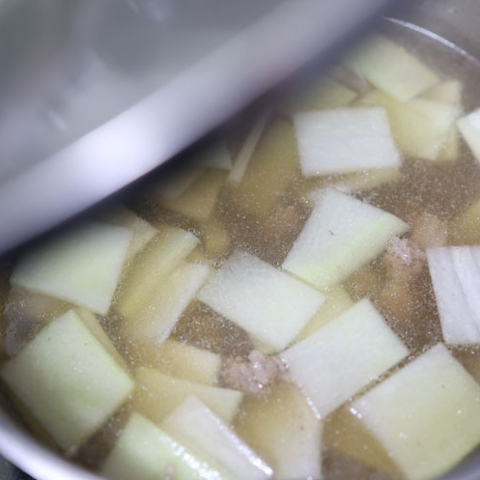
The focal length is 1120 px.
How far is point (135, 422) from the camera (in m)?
0.327
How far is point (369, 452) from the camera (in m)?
0.324
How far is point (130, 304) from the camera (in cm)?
35.1
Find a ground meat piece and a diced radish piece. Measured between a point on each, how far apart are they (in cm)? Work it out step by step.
Ground meat piece: pixel (401, 277), depth ≈ 35.5 cm
Diced radish piece: pixel (429, 414), depth ≈ 32.5 cm
Gap across the image ≈ 4.0 cm
Depth gap = 35.5 - 32.5 = 3.0 cm
Total distance = √(gap across the image² + depth gap²) = √(4.0² + 3.0²) = 5.0 cm
